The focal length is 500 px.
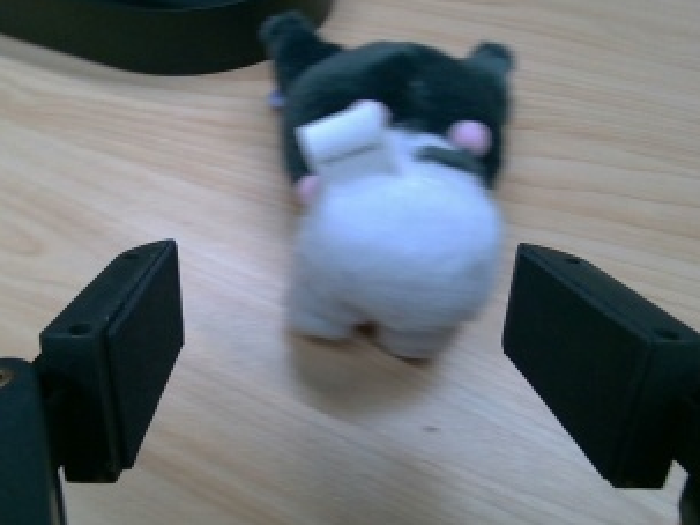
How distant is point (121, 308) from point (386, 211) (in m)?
0.06

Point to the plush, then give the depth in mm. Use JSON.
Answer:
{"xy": [391, 200], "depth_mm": 111}

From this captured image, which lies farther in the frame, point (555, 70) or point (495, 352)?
point (555, 70)

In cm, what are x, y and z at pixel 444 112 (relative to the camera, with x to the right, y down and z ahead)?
(2.6, -4.2, 14.2)

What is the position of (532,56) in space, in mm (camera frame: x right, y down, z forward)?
(85, -97, 243)

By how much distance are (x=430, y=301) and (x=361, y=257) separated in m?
0.02

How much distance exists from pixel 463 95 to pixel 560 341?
8.5cm

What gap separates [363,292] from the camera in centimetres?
11.5

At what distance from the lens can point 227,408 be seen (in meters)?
0.13

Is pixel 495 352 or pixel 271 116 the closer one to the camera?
pixel 495 352

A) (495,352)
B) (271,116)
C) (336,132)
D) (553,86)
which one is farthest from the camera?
(553,86)

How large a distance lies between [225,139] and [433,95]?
8.8 centimetres

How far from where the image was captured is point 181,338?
9.5 centimetres

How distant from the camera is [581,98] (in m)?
0.23

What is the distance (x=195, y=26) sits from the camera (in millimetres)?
198

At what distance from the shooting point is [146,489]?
0.391 feet

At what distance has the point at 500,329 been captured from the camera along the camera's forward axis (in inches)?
6.12

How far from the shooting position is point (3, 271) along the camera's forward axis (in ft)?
0.49
